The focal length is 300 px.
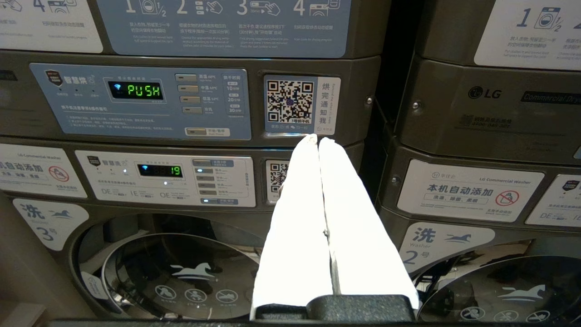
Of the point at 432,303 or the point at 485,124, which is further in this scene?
the point at 432,303

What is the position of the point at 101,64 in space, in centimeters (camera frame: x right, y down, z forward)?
(-23.9, -12.7, 37.4)

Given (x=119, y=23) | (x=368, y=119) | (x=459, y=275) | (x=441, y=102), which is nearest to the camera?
(x=119, y=23)

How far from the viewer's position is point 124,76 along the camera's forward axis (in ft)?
1.243

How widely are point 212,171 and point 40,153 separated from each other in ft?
0.920

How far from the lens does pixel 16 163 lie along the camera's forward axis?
1.633 ft

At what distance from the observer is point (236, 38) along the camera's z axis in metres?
0.350

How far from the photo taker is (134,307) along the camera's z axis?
0.727m

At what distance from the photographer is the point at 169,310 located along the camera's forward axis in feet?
2.462

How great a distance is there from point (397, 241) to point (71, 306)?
2.878 ft

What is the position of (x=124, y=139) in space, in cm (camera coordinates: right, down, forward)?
(-24.7, -3.9, 43.8)

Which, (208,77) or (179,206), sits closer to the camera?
(208,77)

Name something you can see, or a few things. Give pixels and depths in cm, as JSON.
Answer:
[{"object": "control panel", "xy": [140, 104], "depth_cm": 40.1}]

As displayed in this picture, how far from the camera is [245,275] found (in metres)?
0.667

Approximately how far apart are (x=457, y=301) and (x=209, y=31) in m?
0.736

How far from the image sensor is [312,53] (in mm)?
362

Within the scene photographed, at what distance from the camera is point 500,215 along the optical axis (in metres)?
0.488

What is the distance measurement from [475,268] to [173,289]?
2.170 feet
